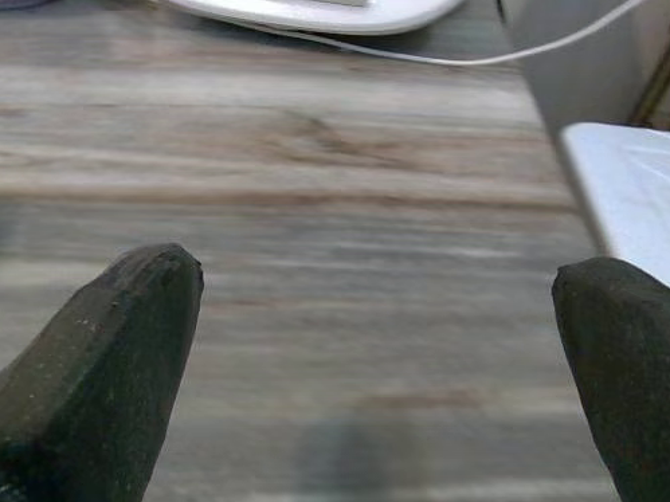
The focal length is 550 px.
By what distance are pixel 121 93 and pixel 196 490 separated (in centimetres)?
22.3

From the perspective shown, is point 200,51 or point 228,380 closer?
point 228,380

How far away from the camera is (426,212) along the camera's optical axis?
0.218 meters

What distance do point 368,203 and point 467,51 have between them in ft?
0.626

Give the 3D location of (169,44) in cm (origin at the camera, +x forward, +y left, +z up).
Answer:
(33.9, 10.4, 12.9)

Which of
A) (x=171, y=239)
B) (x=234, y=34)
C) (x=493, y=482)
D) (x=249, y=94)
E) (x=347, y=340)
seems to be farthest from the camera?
(x=234, y=34)

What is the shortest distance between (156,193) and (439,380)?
0.434 ft

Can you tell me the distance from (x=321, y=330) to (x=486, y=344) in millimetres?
51

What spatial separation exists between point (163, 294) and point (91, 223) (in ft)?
0.440

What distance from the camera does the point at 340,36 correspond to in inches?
14.07

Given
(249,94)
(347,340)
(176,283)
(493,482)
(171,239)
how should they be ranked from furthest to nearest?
(249,94)
(171,239)
(347,340)
(493,482)
(176,283)

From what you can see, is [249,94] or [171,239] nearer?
[171,239]

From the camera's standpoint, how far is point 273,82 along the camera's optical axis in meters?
0.305

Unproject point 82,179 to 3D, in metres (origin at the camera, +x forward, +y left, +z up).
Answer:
(0.222, 0.103, 0.029)

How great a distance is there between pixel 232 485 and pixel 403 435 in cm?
4.4

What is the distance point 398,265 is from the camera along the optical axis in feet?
0.633

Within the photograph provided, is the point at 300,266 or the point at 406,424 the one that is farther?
the point at 300,266

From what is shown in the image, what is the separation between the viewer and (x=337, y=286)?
183 mm

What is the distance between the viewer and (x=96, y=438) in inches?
2.48

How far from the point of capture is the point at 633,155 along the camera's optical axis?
273 millimetres

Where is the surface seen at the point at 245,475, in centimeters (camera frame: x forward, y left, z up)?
(13.2, 2.2, -5.4)

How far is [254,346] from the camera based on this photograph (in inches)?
6.37

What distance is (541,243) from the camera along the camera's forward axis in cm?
20.7
